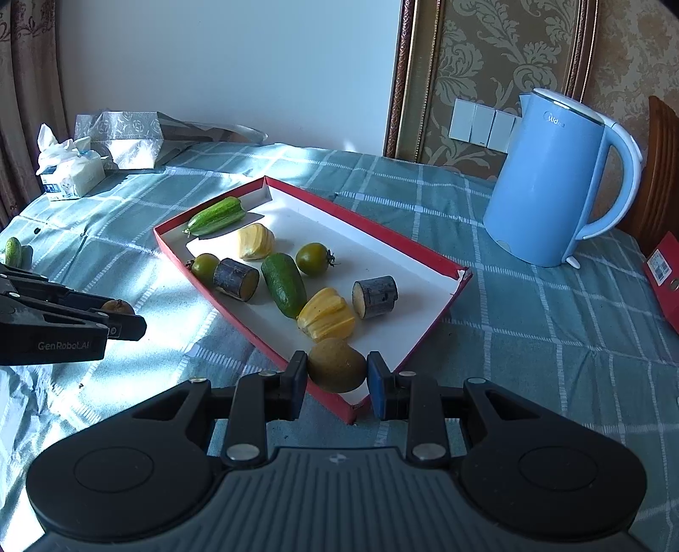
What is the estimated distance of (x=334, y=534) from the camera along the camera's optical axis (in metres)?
0.037

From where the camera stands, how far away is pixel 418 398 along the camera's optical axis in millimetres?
79

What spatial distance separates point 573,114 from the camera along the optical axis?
25.6cm

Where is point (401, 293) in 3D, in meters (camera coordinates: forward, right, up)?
(0.323, 0.068, -0.012)

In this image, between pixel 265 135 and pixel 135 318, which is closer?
pixel 135 318

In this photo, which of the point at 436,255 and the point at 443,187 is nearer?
the point at 436,255

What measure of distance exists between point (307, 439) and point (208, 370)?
10.4cm

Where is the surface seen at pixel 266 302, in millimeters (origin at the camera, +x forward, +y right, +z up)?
(308, -68, -19)

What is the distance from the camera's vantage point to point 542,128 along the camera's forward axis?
30.3cm

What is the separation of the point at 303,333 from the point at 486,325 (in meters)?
0.187

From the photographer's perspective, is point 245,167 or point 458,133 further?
point 458,133

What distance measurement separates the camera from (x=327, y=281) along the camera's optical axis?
0.332 m

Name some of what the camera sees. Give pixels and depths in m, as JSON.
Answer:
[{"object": "dark green avocado", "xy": [283, 285], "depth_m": 0.287}, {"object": "blue kettle", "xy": [552, 187], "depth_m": 0.328}, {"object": "yellow ribbed fruit", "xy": [327, 314], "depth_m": 0.272}, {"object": "striped cucumber", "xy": [217, 217], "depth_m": 0.372}]

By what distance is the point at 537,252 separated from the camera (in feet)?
1.237

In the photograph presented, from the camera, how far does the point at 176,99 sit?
70.8cm

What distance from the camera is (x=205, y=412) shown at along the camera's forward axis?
0.254 feet

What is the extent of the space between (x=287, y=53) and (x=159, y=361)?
26.45 inches

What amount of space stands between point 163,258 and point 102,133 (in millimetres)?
437
